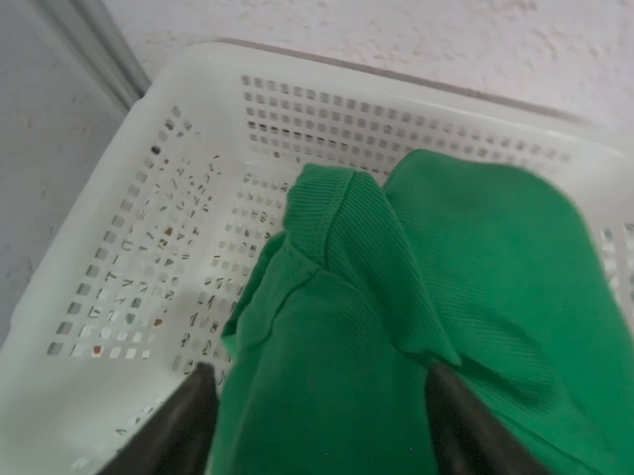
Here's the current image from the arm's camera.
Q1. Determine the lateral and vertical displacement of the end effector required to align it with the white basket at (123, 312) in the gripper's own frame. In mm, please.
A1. 137 millimetres left; 72 millimetres down

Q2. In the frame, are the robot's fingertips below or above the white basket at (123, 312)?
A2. below

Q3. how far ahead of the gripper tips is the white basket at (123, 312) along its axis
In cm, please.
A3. 10.2 centimetres

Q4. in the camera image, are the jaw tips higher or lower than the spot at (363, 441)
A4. higher

